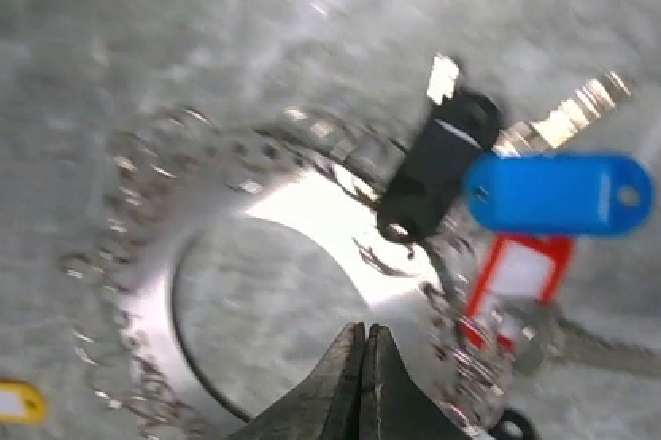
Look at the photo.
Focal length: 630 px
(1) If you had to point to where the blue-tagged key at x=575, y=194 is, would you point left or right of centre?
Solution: right
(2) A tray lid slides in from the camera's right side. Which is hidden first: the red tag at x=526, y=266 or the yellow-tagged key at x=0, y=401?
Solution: the red tag
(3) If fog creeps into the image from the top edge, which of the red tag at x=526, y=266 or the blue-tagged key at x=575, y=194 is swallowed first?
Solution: the blue-tagged key
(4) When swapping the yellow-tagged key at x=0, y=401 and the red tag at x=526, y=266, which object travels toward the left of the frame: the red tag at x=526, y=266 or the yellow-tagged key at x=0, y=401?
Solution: the red tag
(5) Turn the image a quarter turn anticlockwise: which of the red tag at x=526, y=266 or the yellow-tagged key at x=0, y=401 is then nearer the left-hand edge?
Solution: the red tag
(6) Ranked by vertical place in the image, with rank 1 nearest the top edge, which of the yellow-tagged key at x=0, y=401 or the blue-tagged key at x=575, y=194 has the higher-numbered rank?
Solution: the yellow-tagged key
